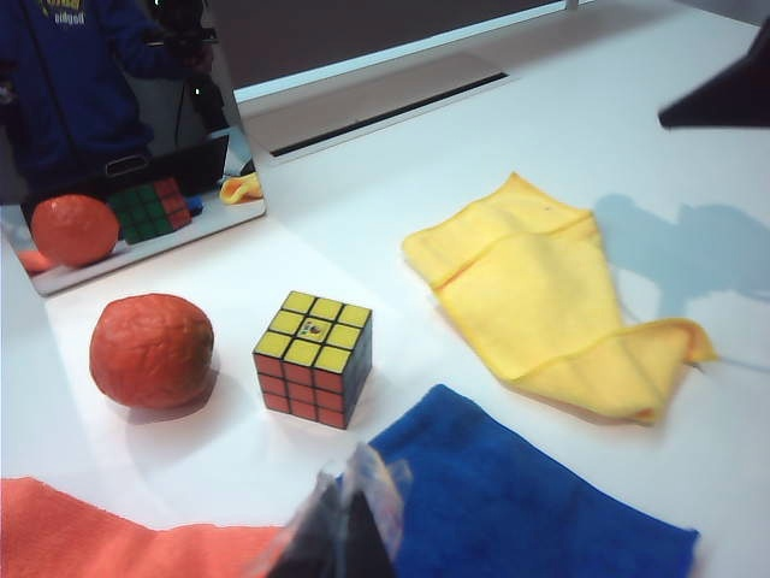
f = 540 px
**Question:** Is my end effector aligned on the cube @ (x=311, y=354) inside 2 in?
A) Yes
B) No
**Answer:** B

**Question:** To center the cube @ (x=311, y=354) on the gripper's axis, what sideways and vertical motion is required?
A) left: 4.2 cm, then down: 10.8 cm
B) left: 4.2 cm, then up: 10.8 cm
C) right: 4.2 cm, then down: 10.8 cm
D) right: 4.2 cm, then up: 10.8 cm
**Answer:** A

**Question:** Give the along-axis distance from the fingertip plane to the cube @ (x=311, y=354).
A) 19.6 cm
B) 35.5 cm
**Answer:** A

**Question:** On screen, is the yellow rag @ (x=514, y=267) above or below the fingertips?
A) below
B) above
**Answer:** B

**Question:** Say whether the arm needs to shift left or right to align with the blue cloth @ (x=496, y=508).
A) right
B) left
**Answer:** A

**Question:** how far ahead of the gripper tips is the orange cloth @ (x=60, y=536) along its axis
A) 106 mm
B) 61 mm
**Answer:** A

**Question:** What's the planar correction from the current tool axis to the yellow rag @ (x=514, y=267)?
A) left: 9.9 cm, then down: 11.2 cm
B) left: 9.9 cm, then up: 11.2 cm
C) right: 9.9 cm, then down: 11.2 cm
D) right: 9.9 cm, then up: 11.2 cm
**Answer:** C

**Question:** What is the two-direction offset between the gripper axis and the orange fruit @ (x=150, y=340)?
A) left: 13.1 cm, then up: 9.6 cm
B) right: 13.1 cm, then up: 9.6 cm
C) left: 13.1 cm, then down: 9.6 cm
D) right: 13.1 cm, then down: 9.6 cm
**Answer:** C

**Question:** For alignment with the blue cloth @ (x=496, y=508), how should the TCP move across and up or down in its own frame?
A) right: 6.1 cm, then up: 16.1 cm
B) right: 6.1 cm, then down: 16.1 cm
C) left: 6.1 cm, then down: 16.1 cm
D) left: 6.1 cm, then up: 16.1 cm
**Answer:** B

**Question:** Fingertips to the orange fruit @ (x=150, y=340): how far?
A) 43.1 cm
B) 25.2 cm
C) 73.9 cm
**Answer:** B

